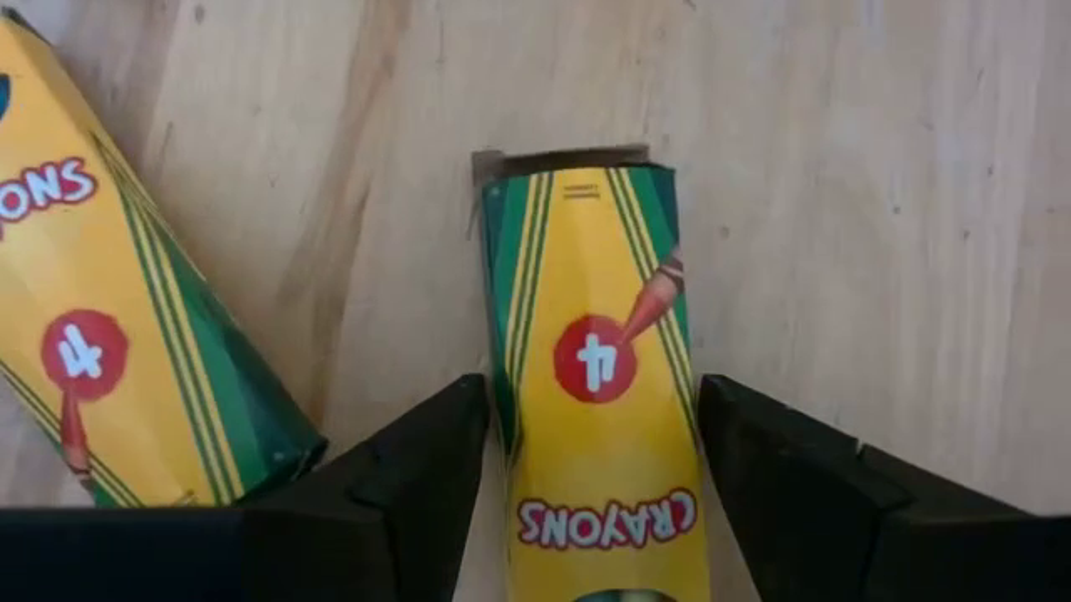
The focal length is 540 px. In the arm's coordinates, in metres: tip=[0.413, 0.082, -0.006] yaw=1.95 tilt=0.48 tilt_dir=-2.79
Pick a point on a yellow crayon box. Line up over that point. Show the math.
Yellow crayon box: pixel (581, 256)
Going straight down, the gripper lands at: (592, 392)
Gap right in the image: about -0.003 m
Gap up in the image: about 0.025 m
Image right, in the arm's axes = (cos(yaw), sin(yaw)) = (cos(1.95), sin(1.95)) = (-0.370, 0.929)
Image up, in the arm's axes = (-sin(yaw), cos(yaw)) = (-0.929, -0.370)
Move = gap right * image right + gap up * image up = -0.003 * (-0.370, 0.929) + 0.025 * (-0.929, -0.370) = (-0.022, -0.012) m
New position = tip + move = (0.413, 0.082) + (-0.022, -0.012) = (0.391, 0.070) m
Length of the move = sqrt((-0.022)^2 + (-0.012)^2) = 0.025 m
Lined up already (within 0.02 m)? 0.025 >= 0.02, so no
